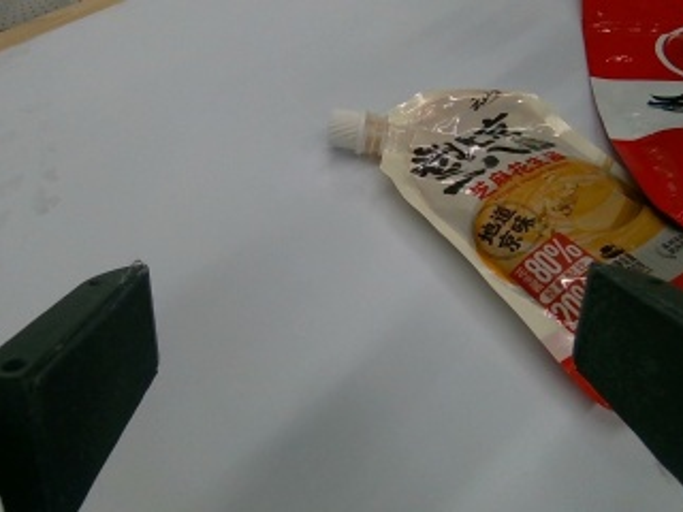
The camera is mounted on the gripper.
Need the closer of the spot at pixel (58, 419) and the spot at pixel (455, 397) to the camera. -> The spot at pixel (58, 419).
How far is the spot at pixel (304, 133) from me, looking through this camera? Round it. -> ~24 centimetres.
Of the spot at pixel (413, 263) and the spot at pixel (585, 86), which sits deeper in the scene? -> The spot at pixel (585, 86).
